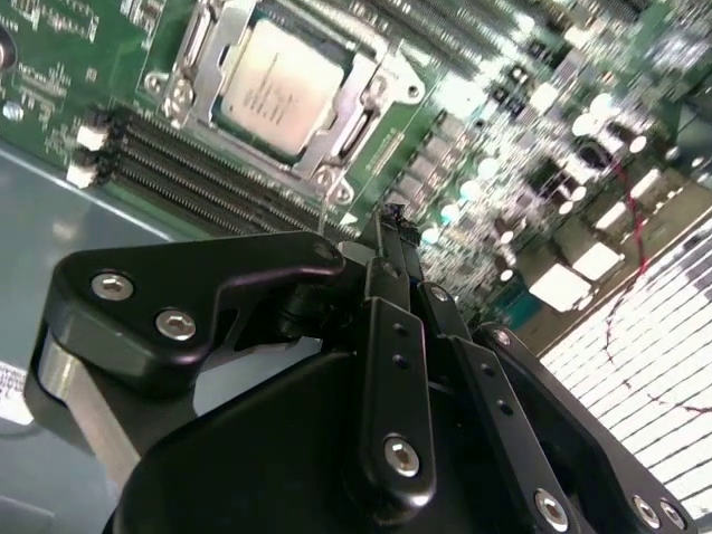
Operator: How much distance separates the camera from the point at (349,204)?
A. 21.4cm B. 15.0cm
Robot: A
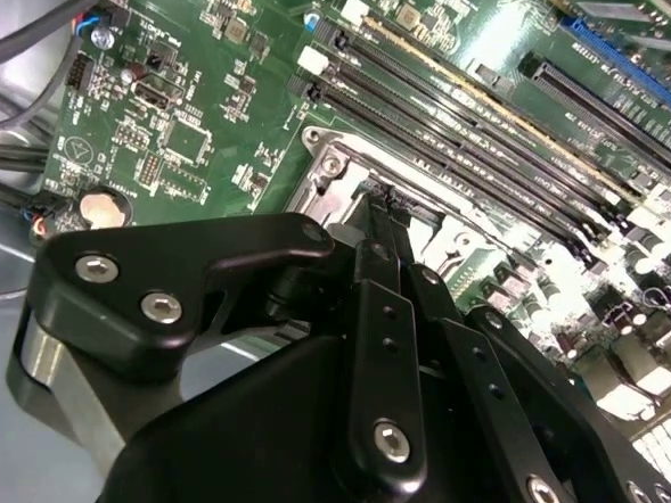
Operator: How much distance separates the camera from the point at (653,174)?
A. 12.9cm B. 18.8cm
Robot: B
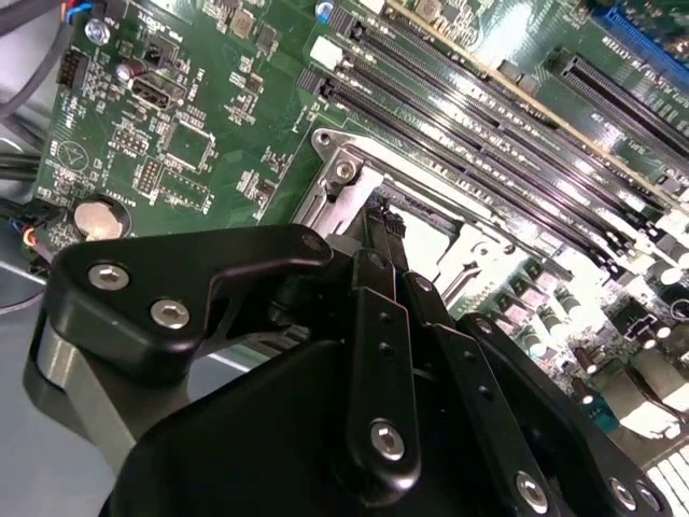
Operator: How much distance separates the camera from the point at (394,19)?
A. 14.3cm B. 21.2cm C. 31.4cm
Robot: A
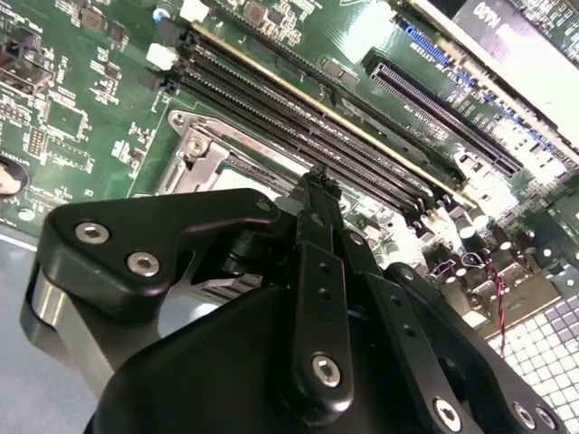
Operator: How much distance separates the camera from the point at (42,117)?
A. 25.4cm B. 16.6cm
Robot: B
